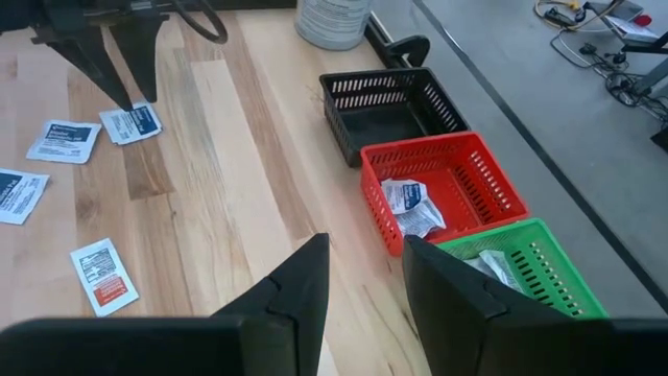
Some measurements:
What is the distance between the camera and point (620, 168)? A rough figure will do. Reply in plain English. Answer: It's roughly 1961 mm from the lens.
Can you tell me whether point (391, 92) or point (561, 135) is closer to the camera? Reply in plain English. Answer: That's point (391, 92).
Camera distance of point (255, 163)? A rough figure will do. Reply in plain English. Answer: About 370 mm from the camera.
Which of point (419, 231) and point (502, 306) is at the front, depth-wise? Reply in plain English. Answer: point (502, 306)
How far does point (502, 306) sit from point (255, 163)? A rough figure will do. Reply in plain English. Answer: Roughly 334 mm.
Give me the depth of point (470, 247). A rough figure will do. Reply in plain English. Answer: I'd estimate 326 mm.
